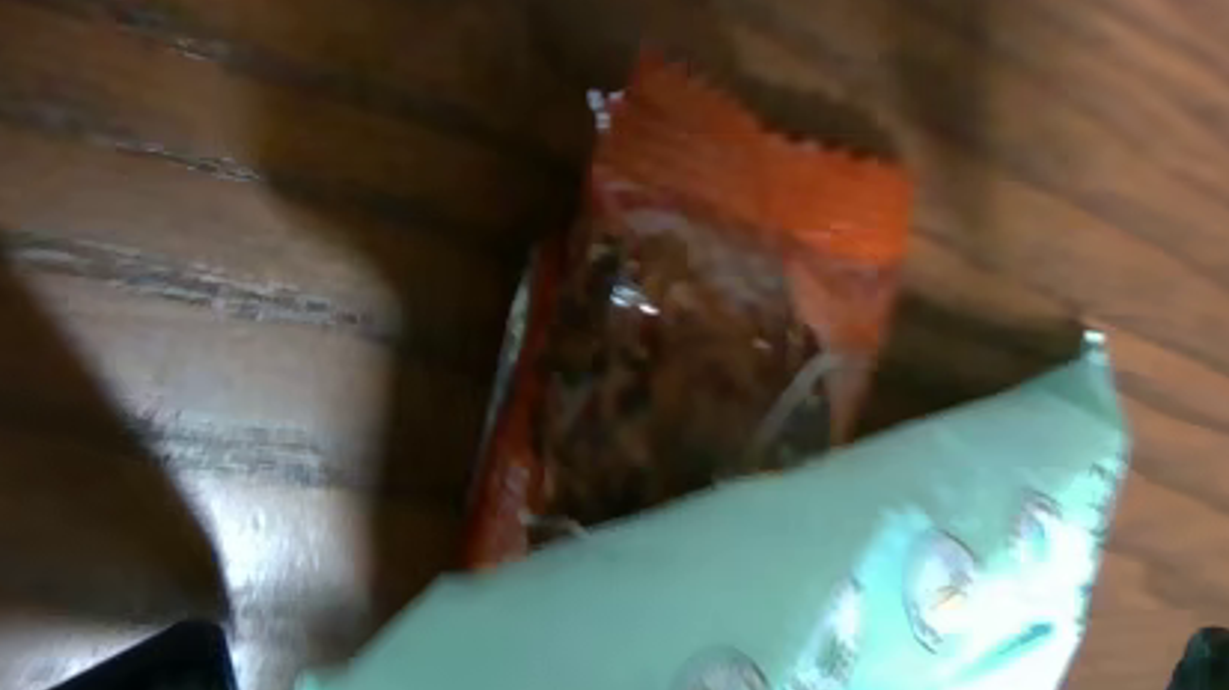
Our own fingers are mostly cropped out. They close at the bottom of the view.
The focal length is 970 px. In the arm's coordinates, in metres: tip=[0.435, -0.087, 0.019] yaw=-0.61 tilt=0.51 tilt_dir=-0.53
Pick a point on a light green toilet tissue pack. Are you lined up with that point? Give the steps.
Light green toilet tissue pack: at (736, 688)
Where the gripper would land: (684, 678)
Error right in the picture ~ -0.002 m
Error up in the picture ~ 0.011 m
Picture right, in the arm's axes = (cos(yaw), sin(yaw)) = (cos(-0.61), sin(-0.61)) = (0.820, -0.573)
Picture up, in the arm's axes = (-sin(yaw), cos(yaw)) = (0.573, 0.820)
Move = error right * picture right + error up * picture up = -0.002 * (0.820, -0.573) + 0.011 * (0.573, 0.820) = (0.005, 0.010) m
Target = tip + move = (0.435, -0.087) + (0.005, 0.010) = (0.440, -0.077) m
Distance to move = sqrt(0.005**2 + 0.010**2) = 0.011 m
Lined up (within 0.02 m)? 0.011 < 0.02, so yes
